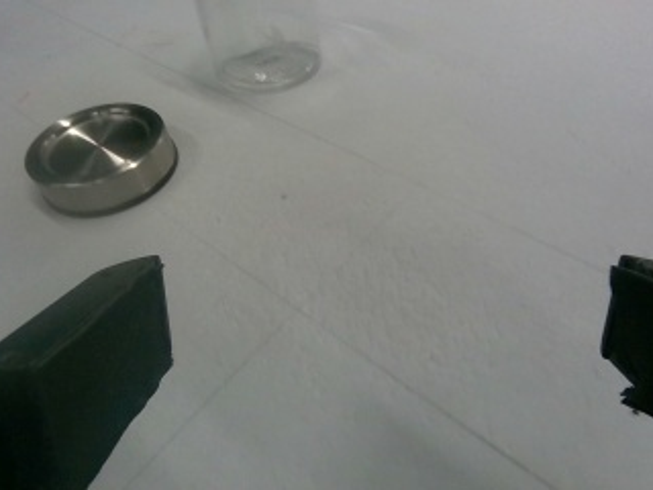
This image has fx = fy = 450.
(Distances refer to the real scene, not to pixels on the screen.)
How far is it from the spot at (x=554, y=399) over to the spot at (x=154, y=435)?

5.6 inches

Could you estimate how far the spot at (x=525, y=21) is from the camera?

13.0 inches

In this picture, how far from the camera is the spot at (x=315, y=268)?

7.8 inches

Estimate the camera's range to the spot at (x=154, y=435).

6.3 inches

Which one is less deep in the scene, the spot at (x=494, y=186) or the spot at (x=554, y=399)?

the spot at (x=554, y=399)

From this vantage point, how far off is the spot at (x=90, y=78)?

12.6 inches

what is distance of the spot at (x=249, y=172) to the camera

9.6 inches

